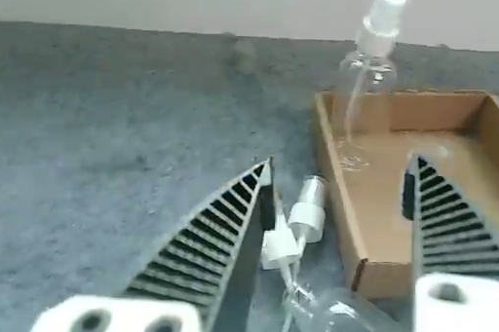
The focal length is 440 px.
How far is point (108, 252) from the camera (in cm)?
26.5
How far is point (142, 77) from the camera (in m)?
0.405
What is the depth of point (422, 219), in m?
0.101
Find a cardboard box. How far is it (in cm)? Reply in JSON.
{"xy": [466, 130], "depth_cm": 38.5}
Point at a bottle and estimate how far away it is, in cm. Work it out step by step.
Pixel: (335, 314)
Opposite edges: (287, 312), (382, 312)
Span in pixels = 382 − 287 = 95 px
True span ≈ 5.4 cm
Depth = focal length × true span / span in pixels = 440 × 5.4 / 95 = 25.0 cm
